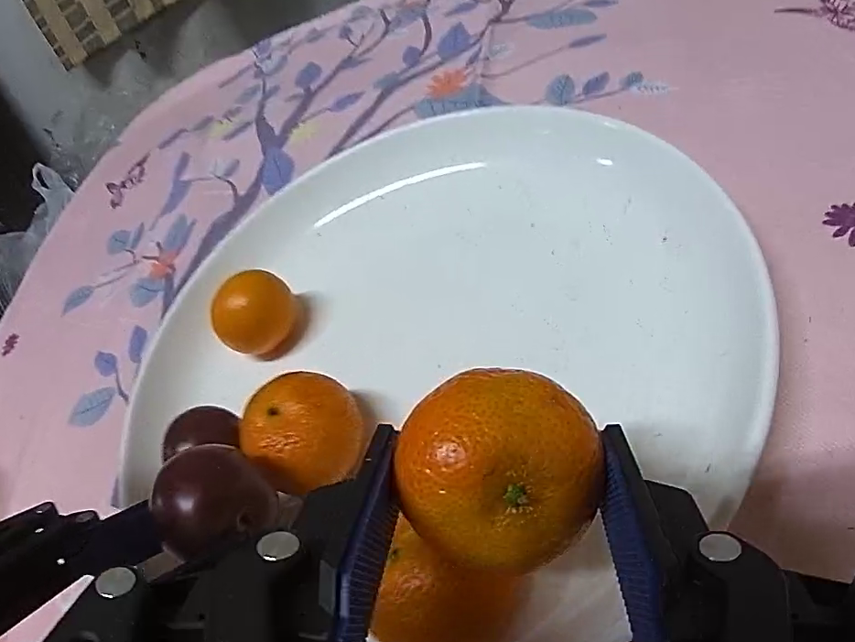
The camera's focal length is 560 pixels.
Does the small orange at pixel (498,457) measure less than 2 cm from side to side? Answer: no
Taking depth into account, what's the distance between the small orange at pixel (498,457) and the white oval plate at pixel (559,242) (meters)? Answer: 0.142 m
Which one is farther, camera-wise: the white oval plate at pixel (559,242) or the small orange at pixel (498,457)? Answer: the white oval plate
